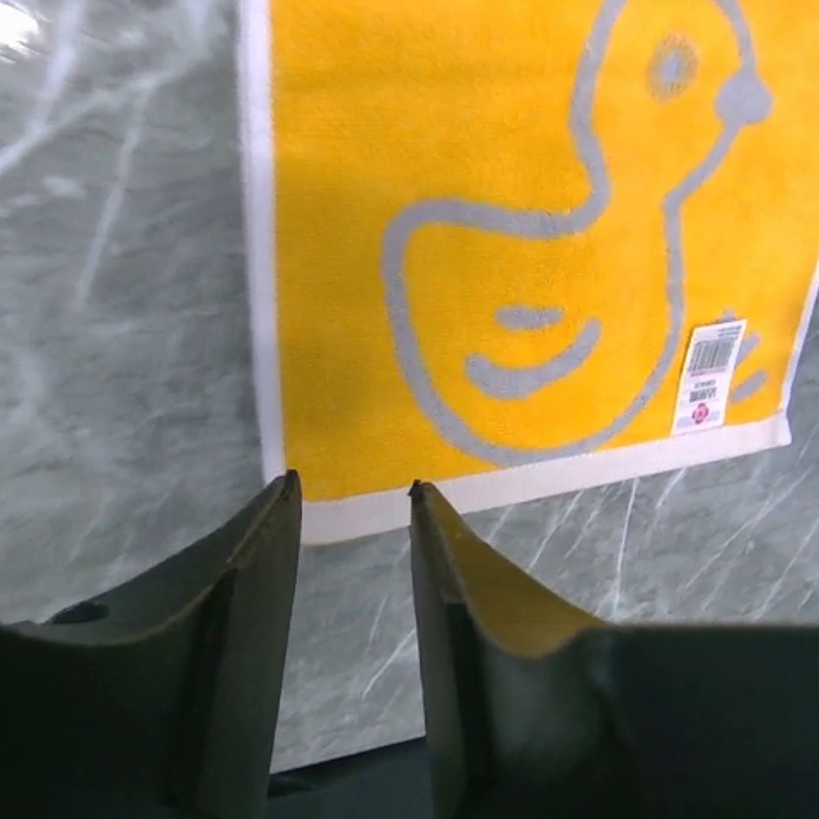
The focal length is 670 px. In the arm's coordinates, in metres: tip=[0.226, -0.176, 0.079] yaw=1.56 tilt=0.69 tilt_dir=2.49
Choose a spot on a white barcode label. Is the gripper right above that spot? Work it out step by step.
White barcode label: at (715, 342)
Going straight down, the gripper lands at: (267, 403)
Offset right in the image: about 0.184 m
Offset up in the image: about 0.004 m
Image right, in the arm's axes = (cos(yaw), sin(yaw)) = (cos(1.56), sin(1.56)) = (0.011, 1.000)
Image up, in the arm's axes = (-sin(yaw), cos(yaw)) = (-1.000, 0.011)
Move = offset right * image right + offset up * image up = 0.184 * (0.011, 1.000) + 0.004 * (-1.000, 0.011) = (-0.002, 0.184) m
New position = tip + move = (0.226, -0.176) + (-0.002, 0.184) = (0.224, 0.008) m
Length of the move = sqrt((-0.002)^2 + 0.184^2) = 0.184 m
Lined up (within 0.02 m)? 0.184 >= 0.02, so no
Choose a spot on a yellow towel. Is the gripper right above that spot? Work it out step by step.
Yellow towel: at (507, 197)
Going straight down, the gripper lands at: (267, 403)
Offset right in the image: about 0.076 m
Offset up in the image: about 0.061 m
Image right, in the arm's axes = (cos(yaw), sin(yaw)) = (cos(1.56), sin(1.56)) = (0.011, 1.000)
Image up, in the arm's axes = (-sin(yaw), cos(yaw)) = (-1.000, 0.011)
Move = offset right * image right + offset up * image up = 0.076 * (0.011, 1.000) + 0.061 * (-1.000, 0.011) = (-0.060, 0.077) m
New position = tip + move = (0.226, -0.176) + (-0.060, 0.077) = (0.166, -0.099) m
Length of the move = sqrt((-0.060)^2 + 0.077^2) = 0.098 m
Lined up (within 0.02 m)? 0.098 >= 0.02, so no
